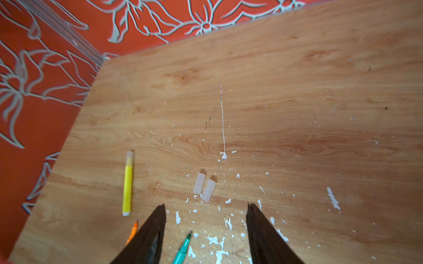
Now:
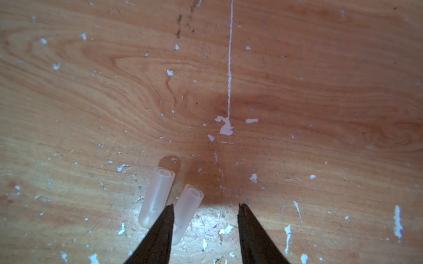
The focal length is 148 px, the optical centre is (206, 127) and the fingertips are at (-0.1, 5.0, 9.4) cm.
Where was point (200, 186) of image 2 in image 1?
[215, 180]
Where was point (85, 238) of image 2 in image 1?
[175, 203]
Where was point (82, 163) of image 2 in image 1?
[176, 174]
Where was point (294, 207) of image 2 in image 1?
[260, 189]
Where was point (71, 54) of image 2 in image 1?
[176, 140]
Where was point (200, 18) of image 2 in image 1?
[212, 121]
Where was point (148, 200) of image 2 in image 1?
[196, 187]
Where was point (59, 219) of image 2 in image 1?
[167, 196]
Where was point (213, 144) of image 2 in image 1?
[219, 163]
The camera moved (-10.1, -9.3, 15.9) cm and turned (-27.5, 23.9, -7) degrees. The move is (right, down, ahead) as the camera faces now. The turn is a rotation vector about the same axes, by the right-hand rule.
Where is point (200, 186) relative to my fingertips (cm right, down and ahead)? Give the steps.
In image 1: (215, 180)
Lens distortion: small
Without the rotation = (215, 180) rotated by (27.5, -23.9, 7) degrees = (149, 104)
Shift in y = 104 - 186 = -82 px
Pixels from centre = 104 - 127 = -23 px
Depth = (focal length × move down - pixels from centre × move ahead) / shift = (148 × (-9.3) - (-23) × 15.9) / (-82) = (-1376.4 - (-365.7)) / (-82) = -1010.7 / (-82) = 12.3 cm
Right of the camera ≈ -0.5 cm
Down from the camera ≈ 4.6 cm
From the fingertips = (right, down, depth) - fingertips = (-0.5, 4.6, 12.3) - (-0.1, 5.0, 9.4) = (-0.4, -0.4, 2.9) cm
Between the fingers? no
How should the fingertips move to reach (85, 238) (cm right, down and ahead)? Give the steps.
In image 1: (175, 203)
Lens distortion: small
Without the rotation = (175, 203) rotated by (27.5, -23.9, 7) degrees = (102, 123)
Shift in y = 123 - 238 = -115 px
Pixels from centre = 123 - 127 = -4 px
Depth = (focal length × move down - pixels from centre × move ahead) / shift = (148 × (-9.3) - (-4) × 15.9) / (-115) = (-1376.4 - (-63.6)) / (-115) = -1312.8 / (-115) = 11.4 cm
Right of the camera ≈ -9.3 cm
Down from the camera ≈ 8.0 cm
From the fingertips = (right, down, depth) - fingertips = (-9.3, 8.0, 11.4) - (-0.1, 5.0, 9.4) = (-9.2, 3.0, 2.0) cm
Between the fingers? no
